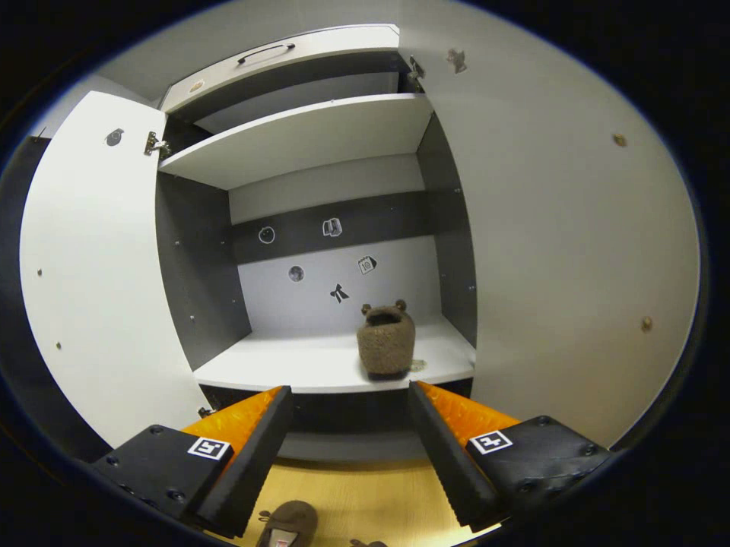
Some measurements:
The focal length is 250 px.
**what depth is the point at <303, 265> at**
55.4 cm

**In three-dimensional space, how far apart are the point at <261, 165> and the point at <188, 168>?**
16.6 cm

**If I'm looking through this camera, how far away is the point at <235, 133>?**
29.6 cm

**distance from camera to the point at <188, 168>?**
34.9 cm

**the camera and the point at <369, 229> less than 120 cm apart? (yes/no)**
yes

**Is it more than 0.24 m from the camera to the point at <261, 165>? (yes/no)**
yes

